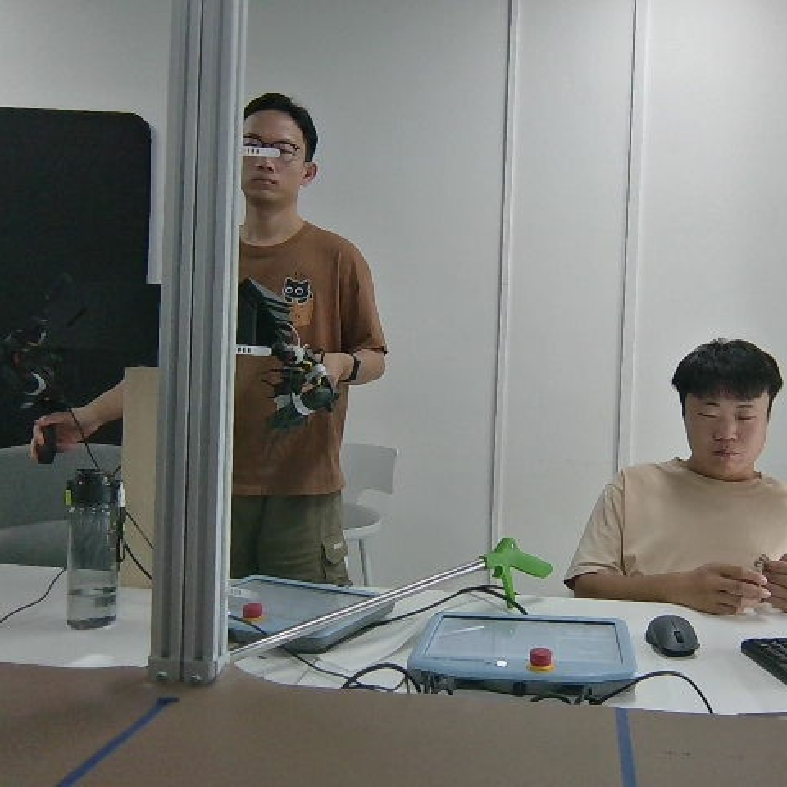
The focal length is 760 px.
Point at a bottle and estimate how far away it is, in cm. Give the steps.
Location: (94, 492)
Edges: (93, 469), (93, 627)
Size in pixels = 627 − 469 = 158 px
Real size ≈ 23.9 cm
Depth = focal length × real size / size in pixels = 760 × 23.9 / 158 = 115.0 cm
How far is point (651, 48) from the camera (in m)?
2.563
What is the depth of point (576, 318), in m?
2.605
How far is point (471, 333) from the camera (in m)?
2.635
